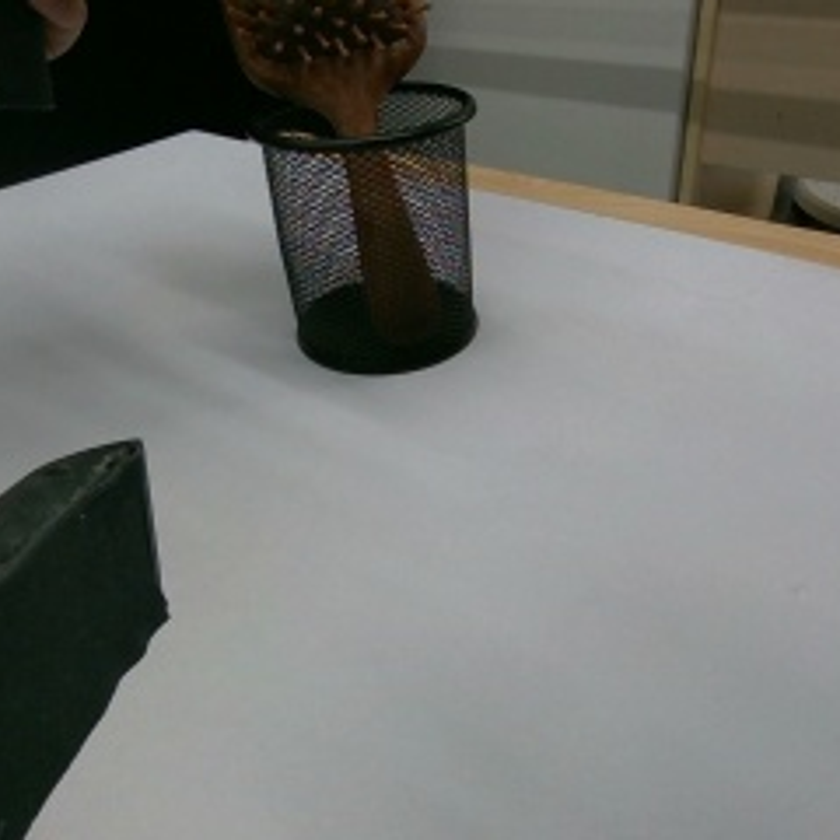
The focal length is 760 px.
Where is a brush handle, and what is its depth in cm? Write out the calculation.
Pixel: (400, 295)
Edges: (373, 152), (411, 340)
Size in pixels = sqrt((411 - 373)^2 + (340 - 152)^2) = 192 px
Physical size: about 7.8 cm
Distance = focal length * physical size / size in pixels = 760 * 7.8 / 192 = 30.9 cm
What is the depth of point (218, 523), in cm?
25.4
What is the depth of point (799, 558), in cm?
22.8
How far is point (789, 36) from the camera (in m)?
1.250
